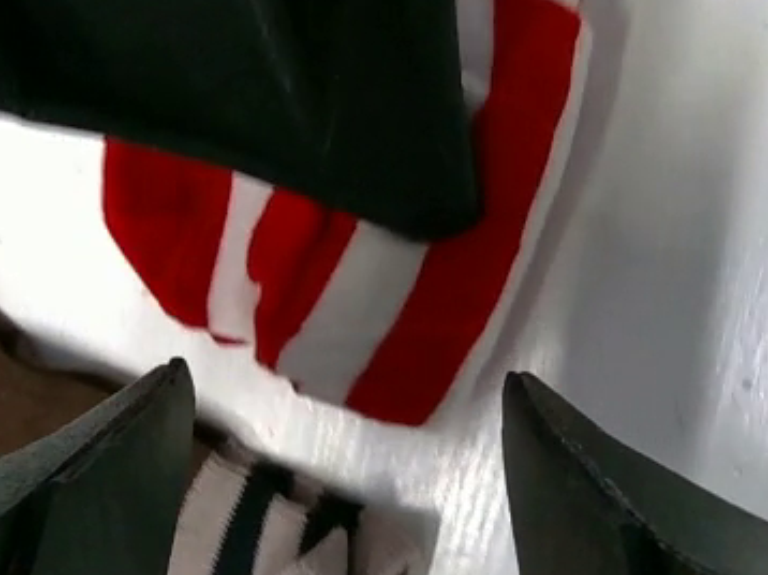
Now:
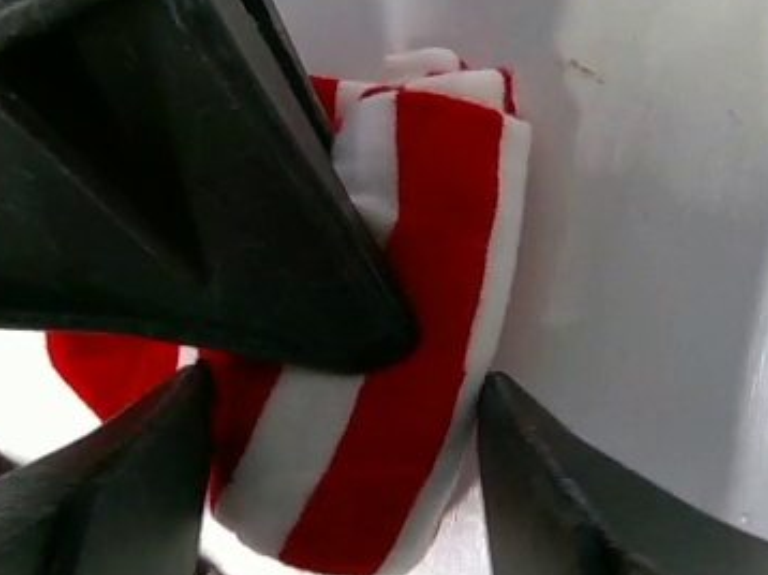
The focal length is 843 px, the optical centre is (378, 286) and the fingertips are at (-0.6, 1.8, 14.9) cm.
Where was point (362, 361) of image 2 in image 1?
[432, 228]
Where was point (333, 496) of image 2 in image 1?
[395, 349]
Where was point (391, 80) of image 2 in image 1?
out of view
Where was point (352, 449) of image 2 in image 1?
[416, 308]
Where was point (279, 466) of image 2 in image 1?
[349, 318]
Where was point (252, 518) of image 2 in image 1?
[319, 363]
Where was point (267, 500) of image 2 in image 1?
[335, 348]
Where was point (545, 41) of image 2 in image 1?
out of view
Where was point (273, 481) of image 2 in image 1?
[342, 331]
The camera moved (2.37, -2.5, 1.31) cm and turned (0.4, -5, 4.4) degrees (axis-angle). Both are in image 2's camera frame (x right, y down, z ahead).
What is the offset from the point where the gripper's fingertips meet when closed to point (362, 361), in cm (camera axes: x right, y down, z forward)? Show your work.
Same point in image 1: (432, 228)
Lens distortion: small
Corrected for the turn = (432, 228) rotated by (-0.4, 5, -4.4) degrees = (502, 227)
Shift in x = 502 - 362 = 140 px
Pixels from centre = 502 - 378 = 124 px
Depth = (focal length * move right - pixels from centre * move ahead) / shift = (843 * 2.37 - 124 * 1.31) / 140 = (1997.91 - 162.44) / 140 = 1835.47 / 140 = 13.1 cm
Right of the camera = (x - centre x) * depth / focal length = (362 - 378) * 13.1 / 843 = -0.2 cm
Down from the camera = (y - centre y) * depth / focal length = (361 - 286) * 13.1 / 843 = 1.2 cm
Offset = (right, down, depth) - fingertips = (-0.2, 1.2, 13.1) - (-0.6, 1.8, 14.9) = (0.4, -0.6, -1.8) cm
If I closed now, would that point be between the fingertips? maybe
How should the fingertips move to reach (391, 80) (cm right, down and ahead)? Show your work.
Same point in image 1: out of view, so can't triangulate
Estimated depth: about 14.8 cm
Right of the camera = (x - centre x) * depth / focal length = (391 - 378) * 14.8 / 843 = 0.2 cm
Down from the camera = (y - centre y) * depth / focal length = (80 - 286) * 14.8 / 843 = -3.6 cm
Offset = (right, down, depth) - fingertips = (0.2, -3.6, 14.8) - (-0.6, 1.8, 14.9) = (0.8, -5.4, -0.1) cm
If I closed now, would that point be between the fingertips? no
